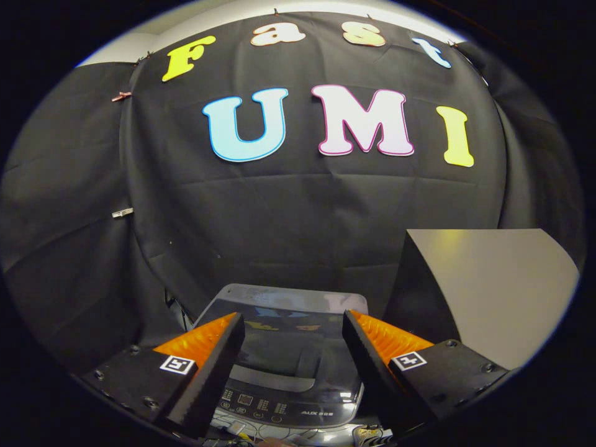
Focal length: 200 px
Q1. Guess how far the spot at pixel x=356, y=257 is from the lens. I need it in centimetres. Return JSON.
A1. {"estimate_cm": 75.2}

Q2. Estimate depth: the black cloth wall at pixel x=295, y=217. I need it in centimetres. Return JSON.
A2. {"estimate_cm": 71.9}

Q3. Give me the direct distance from the spot at pixel x=251, y=194 to the black cloth wall at pixel x=295, y=217. I need it in centimetres. Return JSON.
A3. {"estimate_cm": 18.3}

